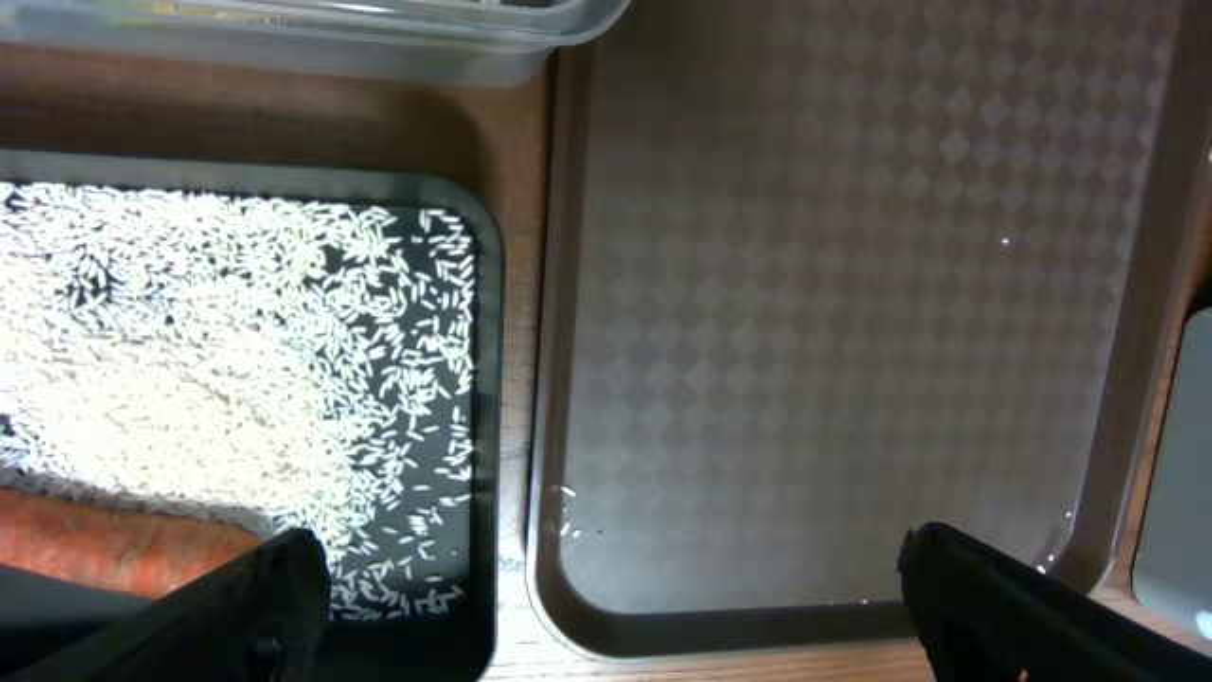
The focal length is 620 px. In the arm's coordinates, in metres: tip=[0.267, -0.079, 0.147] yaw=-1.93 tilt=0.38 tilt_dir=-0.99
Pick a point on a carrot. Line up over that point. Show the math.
Carrot: pixel (114, 537)
Going straight down, the gripper lands at: (519, 368)
Error right in the picture ≈ -0.140 m
Error up in the picture ≈ -0.051 m
Picture right, in the arm's axes = (cos(yaw), sin(yaw)) = (cos(-1.93), sin(-1.93)) = (-0.352, -0.936)
Picture up, in the arm's axes = (-sin(yaw), cos(yaw)) = (0.936, -0.352)
Move = error right * picture right + error up * picture up = -0.140 * (-0.352, -0.936) + (-0.051) * (0.936, -0.352) = (0.002, 0.149) m
Target = tip + move = (0.267, -0.079) + (0.002, 0.149) = (0.269, 0.070) m
Distance to move = sqrt(0.002^2 + 0.149^2) = 0.149 m
Lined up to begin with (within 0.02 m)? 0.149 >= 0.02, so no
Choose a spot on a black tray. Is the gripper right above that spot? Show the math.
Black tray: pixel (481, 436)
Going straight down, the gripper lands at: (519, 368)
Error right in the picture ≈ -0.015 m
Error up in the picture ≈ -0.027 m
Picture right, in the arm's axes = (cos(yaw), sin(yaw)) = (cos(-1.93), sin(-1.93)) = (-0.352, -0.936)
Picture up, in the arm's axes = (-sin(yaw), cos(yaw)) = (0.936, -0.352)
Move = error right * picture right + error up * picture up = -0.015 * (-0.352, -0.936) + (-0.027) * (0.936, -0.352) = (-0.020, 0.024) m
Target = tip + move = (0.267, -0.079) + (-0.020, 0.024) = (0.247, -0.055) m
Distance to move = sqrt((-0.020)^2 + 0.024^2) = 0.031 m
Lined up (within 0.02 m)? 0.031 >= 0.02, so no
